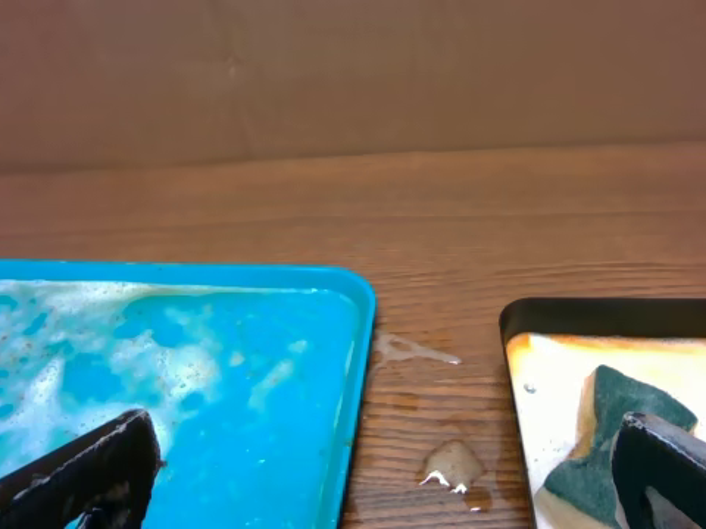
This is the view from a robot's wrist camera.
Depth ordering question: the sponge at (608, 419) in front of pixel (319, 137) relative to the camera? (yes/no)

Yes.

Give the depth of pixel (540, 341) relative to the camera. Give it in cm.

31.1 cm.

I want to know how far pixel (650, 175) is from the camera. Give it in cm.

51.0 cm.

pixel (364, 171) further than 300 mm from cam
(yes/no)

Yes.

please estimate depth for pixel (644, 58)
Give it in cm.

52.4 cm.

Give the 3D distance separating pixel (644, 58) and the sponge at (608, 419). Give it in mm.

471 mm.

